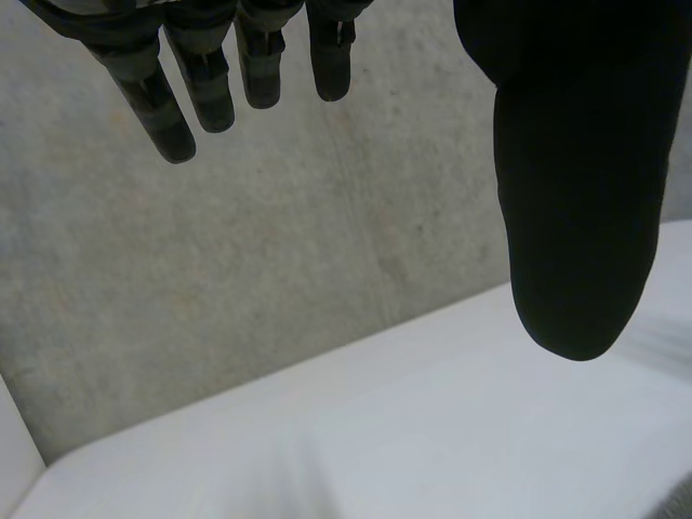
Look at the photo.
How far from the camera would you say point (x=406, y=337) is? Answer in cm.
69.9 cm
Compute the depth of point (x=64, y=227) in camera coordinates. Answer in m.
0.600 m
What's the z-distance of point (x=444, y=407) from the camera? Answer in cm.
51.0 cm
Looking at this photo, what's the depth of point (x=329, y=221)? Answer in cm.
69.8 cm
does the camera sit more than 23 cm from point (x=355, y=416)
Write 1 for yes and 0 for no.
1
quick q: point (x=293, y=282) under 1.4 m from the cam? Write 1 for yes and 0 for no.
1
